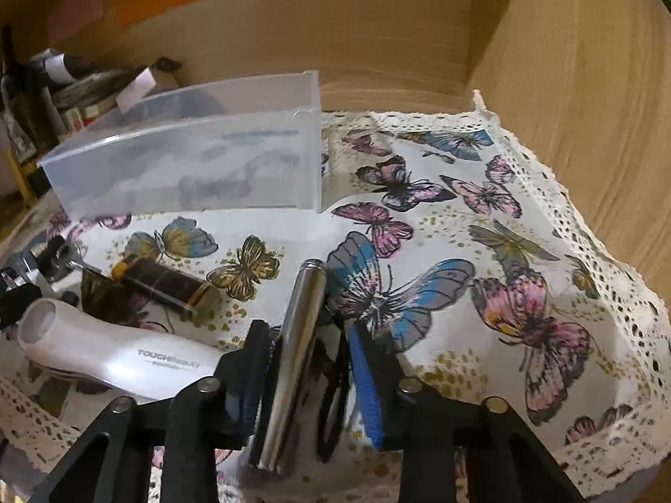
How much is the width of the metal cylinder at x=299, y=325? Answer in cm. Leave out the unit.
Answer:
1.2
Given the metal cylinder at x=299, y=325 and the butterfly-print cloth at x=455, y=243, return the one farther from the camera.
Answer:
butterfly-print cloth
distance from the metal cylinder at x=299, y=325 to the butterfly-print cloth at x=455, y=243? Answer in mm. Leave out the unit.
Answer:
99
